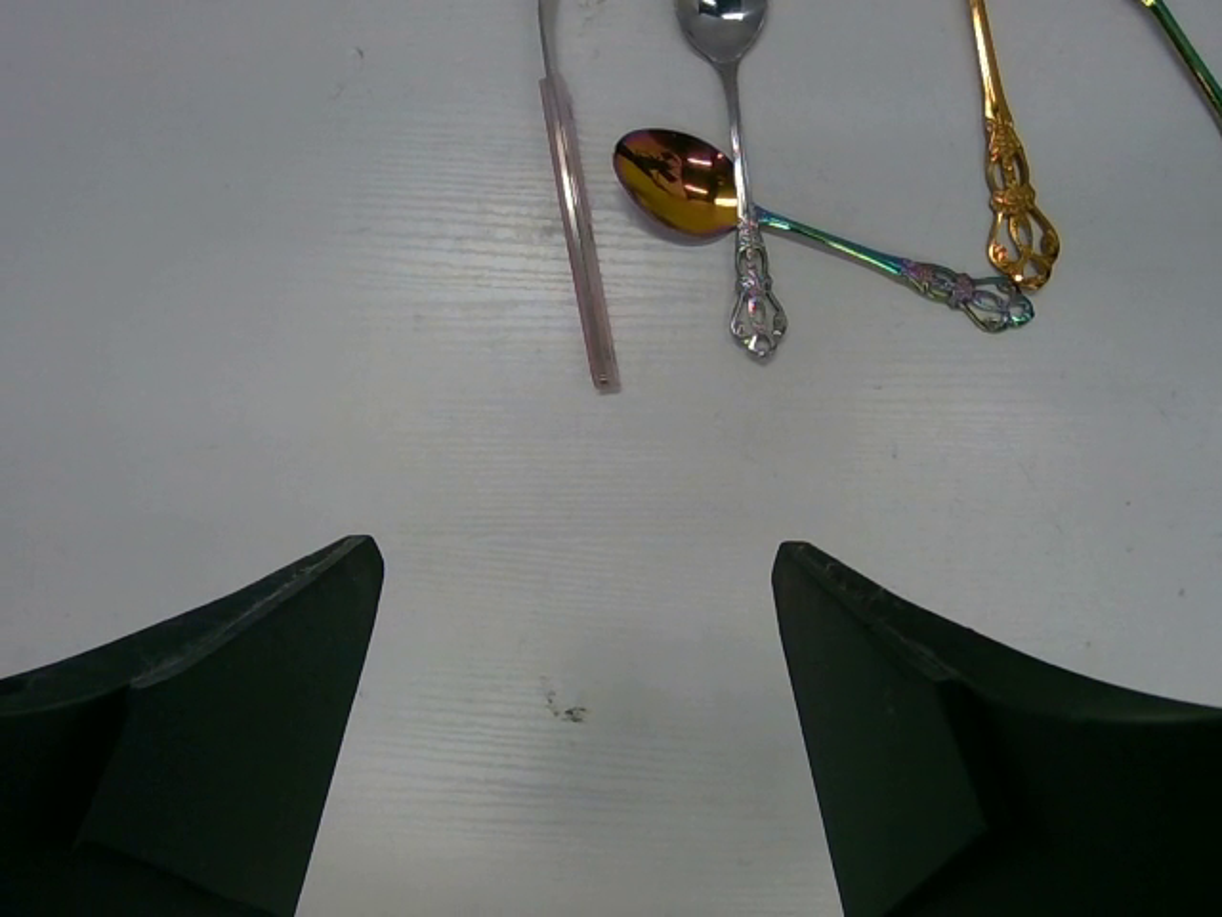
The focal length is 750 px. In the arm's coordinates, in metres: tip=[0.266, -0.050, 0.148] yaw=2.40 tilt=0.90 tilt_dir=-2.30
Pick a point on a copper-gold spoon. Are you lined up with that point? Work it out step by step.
Copper-gold spoon: pixel (674, 182)
Spot straight below the gripper: (597, 521)
Gap right in the image ~ 0.028 m
Gap up in the image ~ 0.121 m
Image right, in the arm's axes = (cos(yaw), sin(yaw)) = (cos(2.40), sin(2.40)) = (-0.737, 0.675)
Image up, in the arm's axes = (-sin(yaw), cos(yaw)) = (-0.675, -0.737)
Move = gap right * image right + gap up * image up = 0.028 * (-0.737, 0.675) + 0.121 * (-0.675, -0.737) = (-0.102, -0.070) m
Target = tip + move = (0.266, -0.050) + (-0.102, -0.070) = (0.164, -0.120) m
Length of the move = sqrt((-0.102)**2 + (-0.070)**2) = 0.124 m
Lined up (within 0.02 m)? 0.124 >= 0.02, so no
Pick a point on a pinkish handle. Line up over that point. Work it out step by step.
Pinkish handle: pixel (579, 230)
Spot straight below the gripper: (597, 521)
Gap right in the image ~ -0.007 m
Gap up in the image ~ 0.109 m
Image right, in the arm's axes = (cos(yaw), sin(yaw)) = (cos(2.40), sin(2.40)) = (-0.737, 0.675)
Image up, in the arm's axes = (-sin(yaw), cos(yaw)) = (-0.675, -0.737)
Move = gap right * image right + gap up * image up = -0.007 * (-0.737, 0.675) + 0.109 * (-0.675, -0.737) = (-0.068, -0.085) m
Target = tip + move = (0.266, -0.050) + (-0.068, -0.085) = (0.198, -0.135) m
Length of the move = sqrt((-0.068)**2 + (-0.085)**2) = 0.109 m
Lined up before moving (within 0.02 m)? 0.109 >= 0.02, so no
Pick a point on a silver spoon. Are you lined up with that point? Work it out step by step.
Silver spoon: pixel (736, 115)
Spot straight below the gripper: (597, 521)
Gap right in the image ~ 0.052 m
Gap up in the image ~ 0.152 m
Image right, in the arm's axes = (cos(yaw), sin(yaw)) = (cos(2.40), sin(2.40)) = (-0.737, 0.675)
Image up, in the arm's axes = (-sin(yaw), cos(yaw)) = (-0.675, -0.737)
Move = gap right * image right + gap up * image up = 0.052 * (-0.737, 0.675) + 0.152 * (-0.675, -0.737) = (-0.141, -0.077) m
Target = tip + move = (0.266, -0.050) + (-0.141, -0.077) = (0.125, -0.127) m
Length of the move = sqrt((-0.141)**2 + (-0.077)**2) = 0.161 m
Lined up (within 0.02 m)? 0.161 >= 0.02, so no
